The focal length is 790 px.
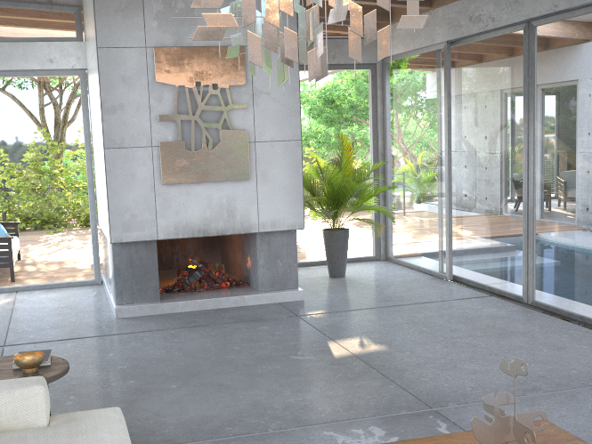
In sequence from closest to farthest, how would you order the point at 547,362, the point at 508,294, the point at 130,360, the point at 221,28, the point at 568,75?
1. the point at 221,28
2. the point at 547,362
3. the point at 130,360
4. the point at 568,75
5. the point at 508,294

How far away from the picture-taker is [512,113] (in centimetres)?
801

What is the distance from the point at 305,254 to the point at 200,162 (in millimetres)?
3143

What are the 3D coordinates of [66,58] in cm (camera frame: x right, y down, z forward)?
(-278, -198, 953)

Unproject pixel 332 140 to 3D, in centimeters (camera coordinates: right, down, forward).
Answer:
(49, -110, 1071)

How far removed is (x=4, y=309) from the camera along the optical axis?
8.56 metres

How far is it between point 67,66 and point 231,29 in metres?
7.12

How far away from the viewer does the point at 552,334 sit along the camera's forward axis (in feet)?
22.2

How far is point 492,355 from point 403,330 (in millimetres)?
1044

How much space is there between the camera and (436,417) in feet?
15.9

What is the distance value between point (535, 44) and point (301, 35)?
18.3 ft

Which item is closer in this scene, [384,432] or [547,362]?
[384,432]

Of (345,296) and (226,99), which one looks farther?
(345,296)

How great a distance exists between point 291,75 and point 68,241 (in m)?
3.65

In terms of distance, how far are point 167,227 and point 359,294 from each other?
224 centimetres

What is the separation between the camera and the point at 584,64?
22.7ft

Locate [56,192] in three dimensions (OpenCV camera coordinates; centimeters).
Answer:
(-297, -36, 969)

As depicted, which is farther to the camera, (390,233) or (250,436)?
(390,233)

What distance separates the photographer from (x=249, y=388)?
218 inches

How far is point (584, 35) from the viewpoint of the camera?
6904mm

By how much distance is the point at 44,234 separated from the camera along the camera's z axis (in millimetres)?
9694

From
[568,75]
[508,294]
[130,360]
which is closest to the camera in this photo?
[130,360]

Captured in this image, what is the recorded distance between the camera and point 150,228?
26.1 ft
